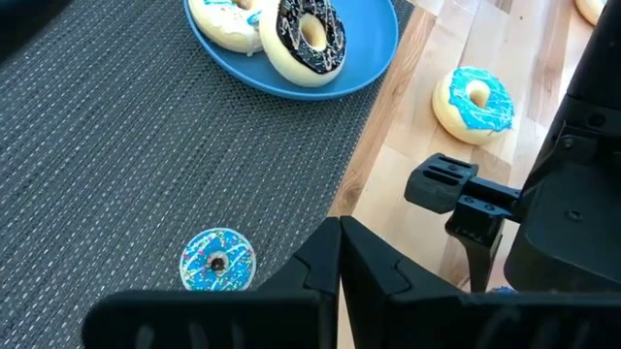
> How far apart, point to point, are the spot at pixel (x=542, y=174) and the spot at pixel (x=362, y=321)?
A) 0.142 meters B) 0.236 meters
A
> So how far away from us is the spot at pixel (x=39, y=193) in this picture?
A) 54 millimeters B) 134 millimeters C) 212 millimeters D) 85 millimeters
C
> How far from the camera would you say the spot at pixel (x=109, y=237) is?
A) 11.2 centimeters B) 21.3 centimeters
B
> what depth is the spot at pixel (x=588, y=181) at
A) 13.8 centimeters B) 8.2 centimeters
A
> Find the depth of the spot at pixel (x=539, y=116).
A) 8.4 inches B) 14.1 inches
B
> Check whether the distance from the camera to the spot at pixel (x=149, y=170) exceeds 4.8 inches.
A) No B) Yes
B
